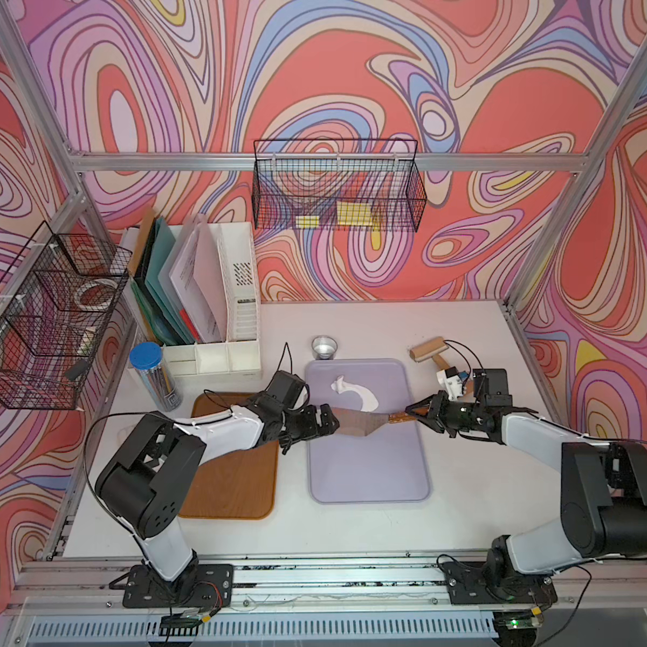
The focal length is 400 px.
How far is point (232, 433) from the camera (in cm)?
59.1
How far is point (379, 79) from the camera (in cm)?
81.4
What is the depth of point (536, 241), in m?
1.09
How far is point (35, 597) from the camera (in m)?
0.74
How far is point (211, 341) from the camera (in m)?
1.04
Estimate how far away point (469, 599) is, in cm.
73.2
